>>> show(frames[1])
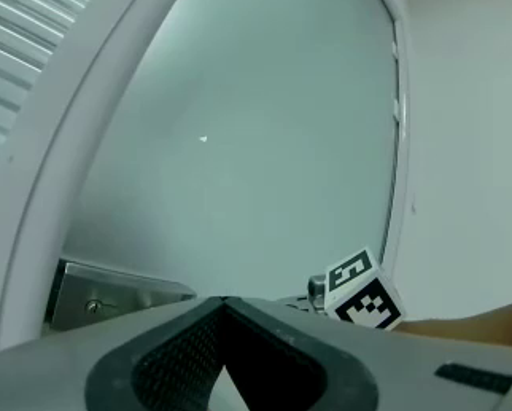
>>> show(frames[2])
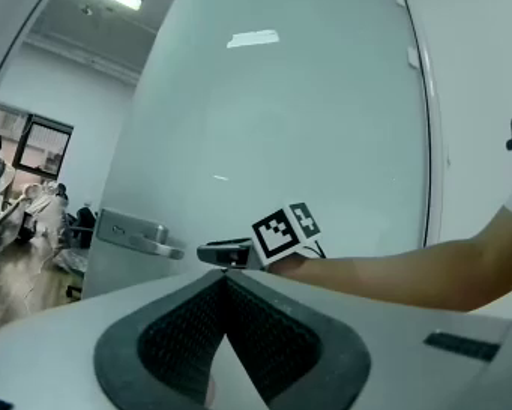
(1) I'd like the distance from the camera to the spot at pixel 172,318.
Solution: about 0.078 m
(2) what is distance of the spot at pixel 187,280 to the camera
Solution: about 0.103 m
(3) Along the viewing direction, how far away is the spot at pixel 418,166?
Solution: about 0.630 m
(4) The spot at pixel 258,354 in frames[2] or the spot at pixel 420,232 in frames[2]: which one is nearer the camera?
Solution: the spot at pixel 258,354 in frames[2]
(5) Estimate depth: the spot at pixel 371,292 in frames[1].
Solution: about 0.219 m
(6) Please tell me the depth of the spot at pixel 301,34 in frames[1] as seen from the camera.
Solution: about 0.446 m
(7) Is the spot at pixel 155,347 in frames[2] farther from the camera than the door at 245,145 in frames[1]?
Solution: no
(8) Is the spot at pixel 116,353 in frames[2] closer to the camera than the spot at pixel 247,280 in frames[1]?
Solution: yes
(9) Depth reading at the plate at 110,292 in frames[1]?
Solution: about 0.213 m
